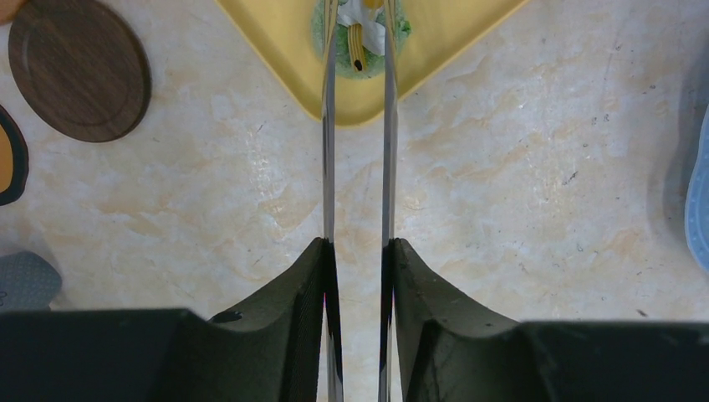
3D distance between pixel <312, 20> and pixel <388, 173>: 10.4 cm
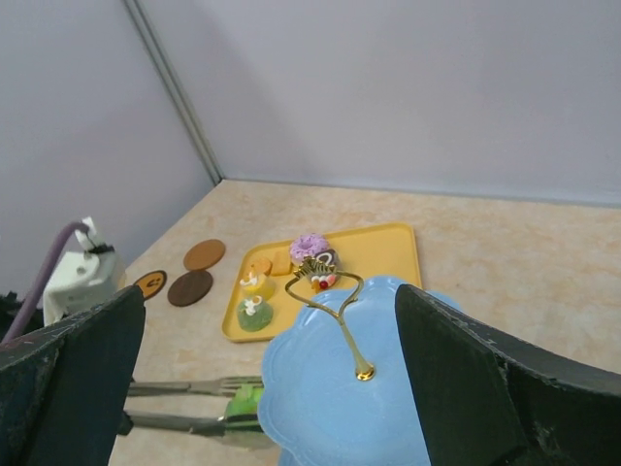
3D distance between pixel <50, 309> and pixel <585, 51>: 67.3 cm
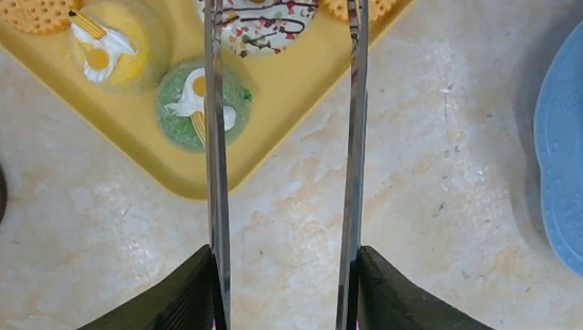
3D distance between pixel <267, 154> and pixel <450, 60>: 12.6 cm
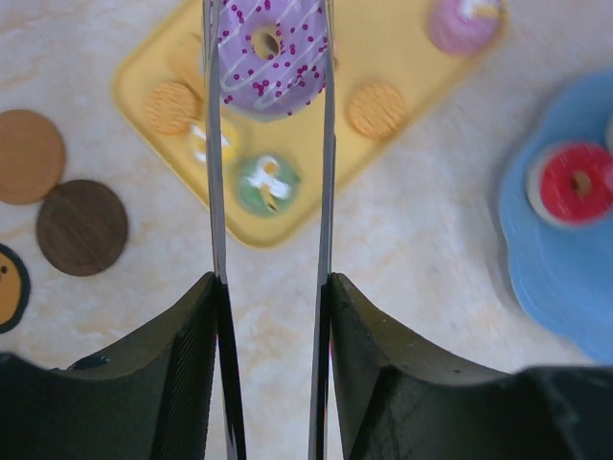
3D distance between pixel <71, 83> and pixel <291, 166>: 22.4 cm
